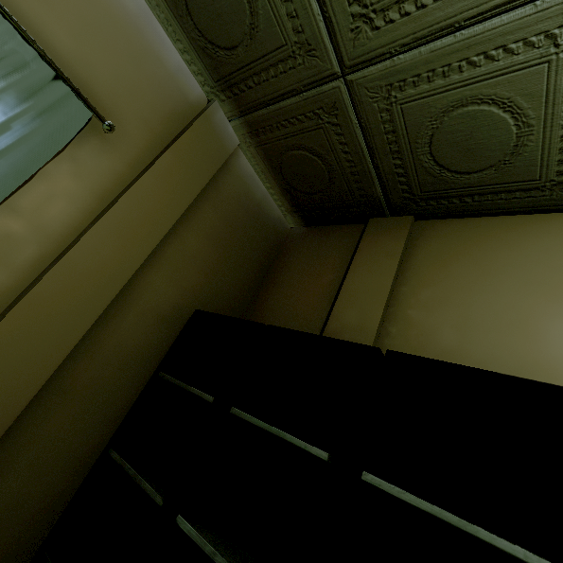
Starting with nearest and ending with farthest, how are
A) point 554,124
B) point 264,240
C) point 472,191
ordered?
1. point 554,124
2. point 472,191
3. point 264,240

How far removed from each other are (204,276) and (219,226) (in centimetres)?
36

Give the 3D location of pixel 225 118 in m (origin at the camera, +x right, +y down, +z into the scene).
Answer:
(-0.37, -1.08, 1.98)

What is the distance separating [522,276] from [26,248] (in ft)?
7.43

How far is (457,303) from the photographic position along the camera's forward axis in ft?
5.06

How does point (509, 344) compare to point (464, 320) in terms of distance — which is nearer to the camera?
point (509, 344)

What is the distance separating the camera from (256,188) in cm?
232

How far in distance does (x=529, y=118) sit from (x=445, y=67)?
16.9 inches

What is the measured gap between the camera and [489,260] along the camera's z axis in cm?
160

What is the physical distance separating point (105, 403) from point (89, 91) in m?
1.54

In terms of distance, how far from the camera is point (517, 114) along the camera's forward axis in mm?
1292

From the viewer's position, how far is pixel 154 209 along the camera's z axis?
1.66 meters

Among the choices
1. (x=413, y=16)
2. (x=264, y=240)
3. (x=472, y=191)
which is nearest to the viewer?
(x=413, y=16)

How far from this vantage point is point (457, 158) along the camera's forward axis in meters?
1.56

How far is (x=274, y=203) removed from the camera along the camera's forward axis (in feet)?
8.17

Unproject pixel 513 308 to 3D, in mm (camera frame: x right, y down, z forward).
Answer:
(1074, 124, 1399)

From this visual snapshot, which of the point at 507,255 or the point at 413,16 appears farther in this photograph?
the point at 507,255

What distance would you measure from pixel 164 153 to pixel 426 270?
1623mm

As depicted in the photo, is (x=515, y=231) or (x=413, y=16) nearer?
(x=413, y=16)

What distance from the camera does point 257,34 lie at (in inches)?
58.0

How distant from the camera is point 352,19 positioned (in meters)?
1.26

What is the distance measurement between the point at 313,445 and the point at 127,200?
148cm

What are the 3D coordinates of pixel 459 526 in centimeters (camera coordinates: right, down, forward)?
(44, 61, 77)
